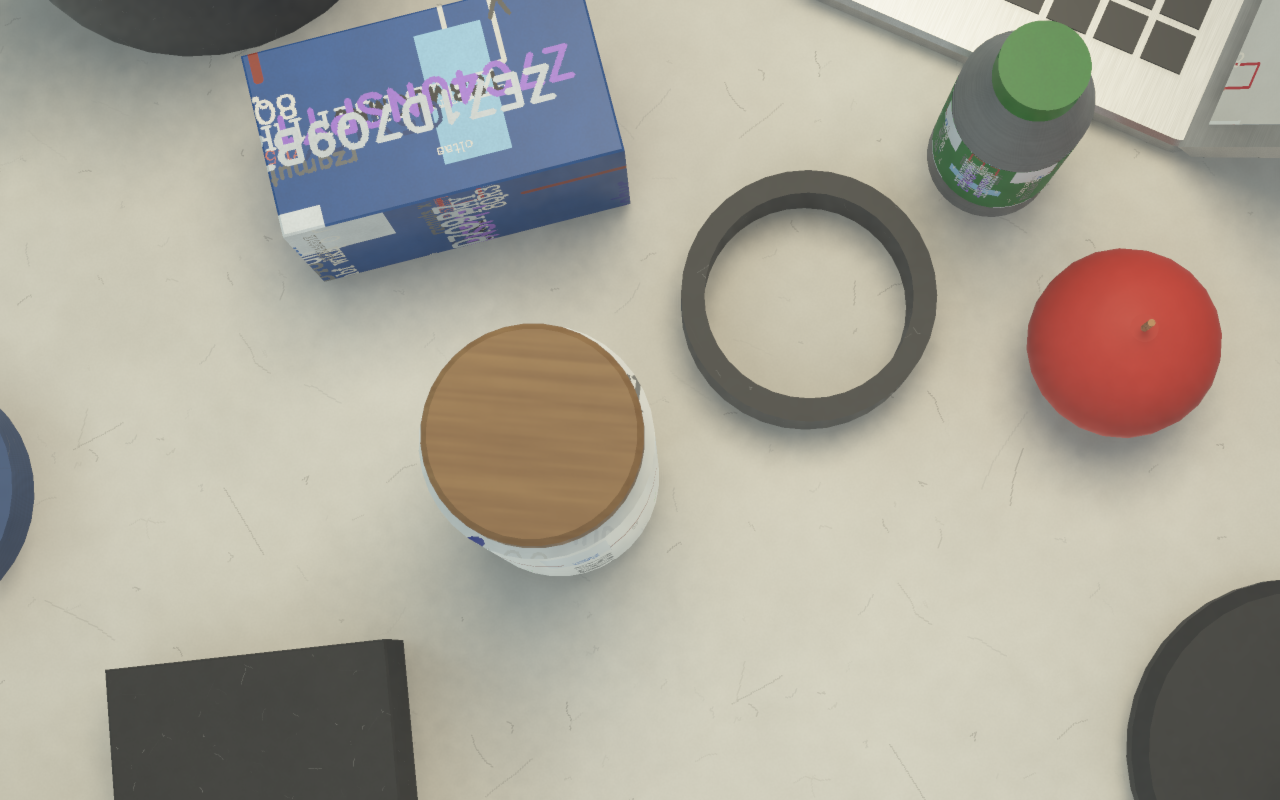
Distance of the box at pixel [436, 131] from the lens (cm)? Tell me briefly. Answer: Depth: 64.6cm.
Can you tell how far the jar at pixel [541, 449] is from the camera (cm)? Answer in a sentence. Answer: The depth is 56.4cm.
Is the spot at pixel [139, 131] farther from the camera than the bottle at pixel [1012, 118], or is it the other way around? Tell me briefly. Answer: Probably the spot at pixel [139, 131].
